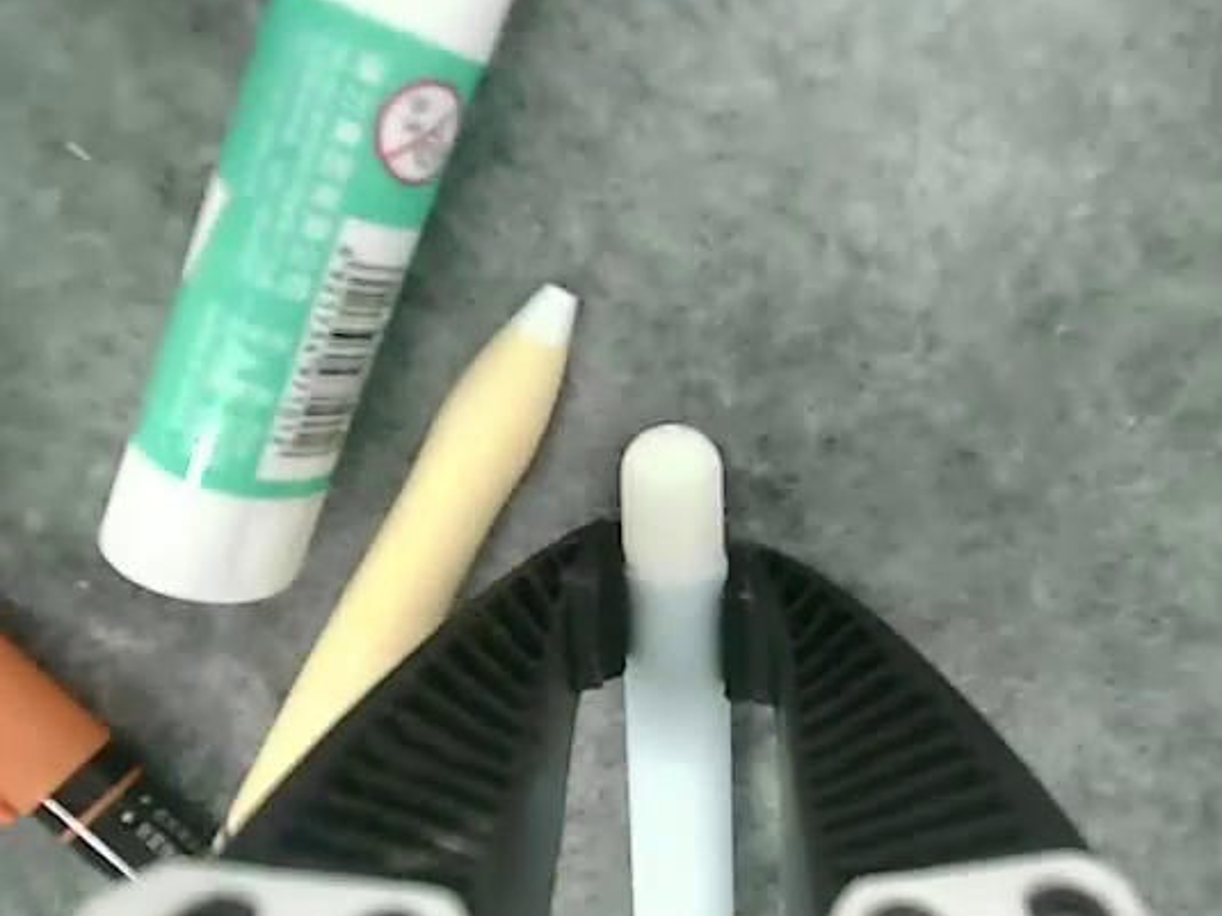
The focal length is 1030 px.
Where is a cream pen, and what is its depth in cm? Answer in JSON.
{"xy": [437, 537], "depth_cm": 10.8}
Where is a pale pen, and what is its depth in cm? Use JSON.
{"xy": [674, 512], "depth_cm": 10.8}
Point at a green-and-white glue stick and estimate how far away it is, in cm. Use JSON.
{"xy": [346, 238], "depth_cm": 9.5}
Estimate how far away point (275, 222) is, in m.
0.093
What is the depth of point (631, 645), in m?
0.113
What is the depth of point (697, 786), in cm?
11.6
